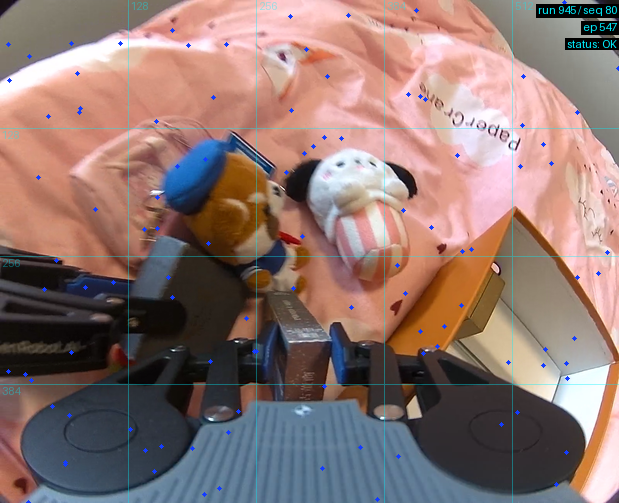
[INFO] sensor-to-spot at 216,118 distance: 23.6 cm
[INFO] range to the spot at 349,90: 30.9 cm
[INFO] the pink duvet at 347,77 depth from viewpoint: 31.1 cm
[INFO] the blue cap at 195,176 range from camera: 14.2 cm
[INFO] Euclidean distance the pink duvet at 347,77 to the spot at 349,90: 2.2 cm
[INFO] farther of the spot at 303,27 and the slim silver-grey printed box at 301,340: the spot at 303,27
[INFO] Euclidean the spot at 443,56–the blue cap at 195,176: 43.8 cm
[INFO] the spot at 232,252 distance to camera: 16.6 cm
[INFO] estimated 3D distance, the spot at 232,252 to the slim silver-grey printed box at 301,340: 7.3 cm
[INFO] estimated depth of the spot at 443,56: 33.6 cm
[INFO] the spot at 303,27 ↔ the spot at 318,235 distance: 31.7 cm
